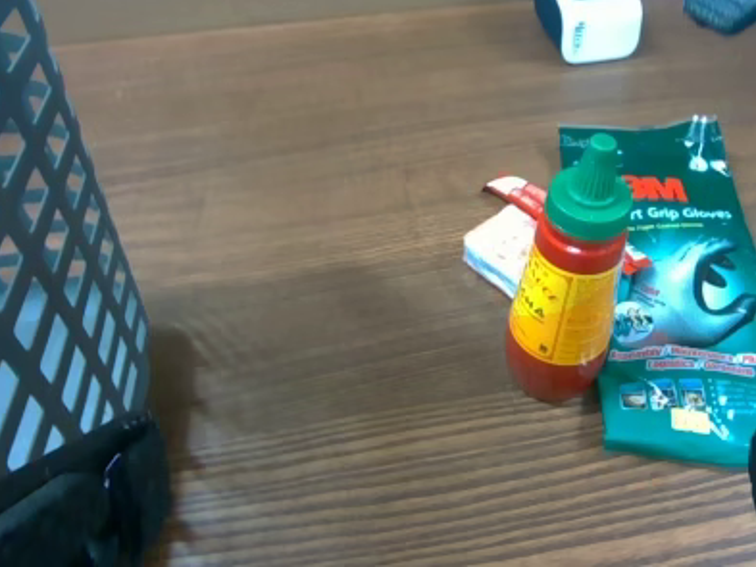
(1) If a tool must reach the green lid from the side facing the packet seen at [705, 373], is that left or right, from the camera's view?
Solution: right
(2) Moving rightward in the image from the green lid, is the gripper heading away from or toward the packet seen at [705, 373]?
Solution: toward
